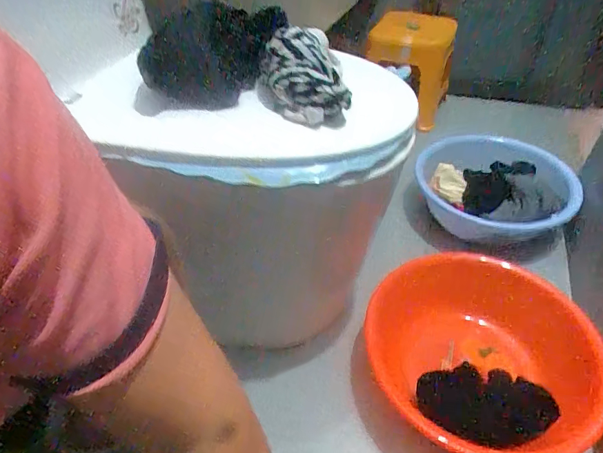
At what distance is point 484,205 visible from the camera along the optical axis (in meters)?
0.914

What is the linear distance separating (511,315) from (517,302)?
0.024 metres

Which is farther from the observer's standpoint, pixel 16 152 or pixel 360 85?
pixel 360 85

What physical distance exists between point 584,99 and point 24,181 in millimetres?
1475

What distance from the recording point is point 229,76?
51.2 centimetres

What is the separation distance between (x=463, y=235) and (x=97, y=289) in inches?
33.31

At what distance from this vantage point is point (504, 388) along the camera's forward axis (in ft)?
1.940

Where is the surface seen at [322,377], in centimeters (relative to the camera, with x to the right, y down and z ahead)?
(3.8, 27.4, 72.9)

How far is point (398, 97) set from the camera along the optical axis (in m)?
0.693

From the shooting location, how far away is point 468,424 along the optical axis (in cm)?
59.7

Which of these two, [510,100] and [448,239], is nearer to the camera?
[448,239]

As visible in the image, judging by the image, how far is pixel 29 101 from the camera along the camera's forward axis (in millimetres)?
168

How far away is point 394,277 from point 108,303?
0.595 metres

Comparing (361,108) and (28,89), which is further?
(361,108)

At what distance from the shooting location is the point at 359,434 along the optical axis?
66.3cm

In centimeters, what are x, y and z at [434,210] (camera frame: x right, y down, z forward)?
(29.5, -3.4, 89.0)

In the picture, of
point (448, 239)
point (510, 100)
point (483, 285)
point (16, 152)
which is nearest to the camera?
point (16, 152)

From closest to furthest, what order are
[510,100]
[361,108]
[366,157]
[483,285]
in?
[366,157] < [483,285] < [361,108] < [510,100]

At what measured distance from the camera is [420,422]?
534 millimetres

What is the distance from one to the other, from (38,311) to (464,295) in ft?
2.240

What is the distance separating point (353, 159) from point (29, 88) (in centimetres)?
34.8

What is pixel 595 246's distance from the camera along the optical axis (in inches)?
34.87

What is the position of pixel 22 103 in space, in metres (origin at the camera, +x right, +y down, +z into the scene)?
(-0.115, -0.051, 0.165)
